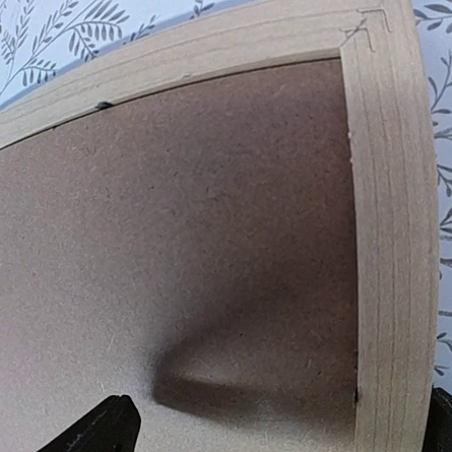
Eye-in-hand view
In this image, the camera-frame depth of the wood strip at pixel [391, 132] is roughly 7.6 cm.
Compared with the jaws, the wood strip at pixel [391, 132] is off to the right.
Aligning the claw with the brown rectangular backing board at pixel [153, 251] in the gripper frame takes 3.7 cm left and 4.0 cm up.
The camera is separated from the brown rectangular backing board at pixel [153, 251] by 10.2 cm.
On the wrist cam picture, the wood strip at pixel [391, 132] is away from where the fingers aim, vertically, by 7.8 cm up.
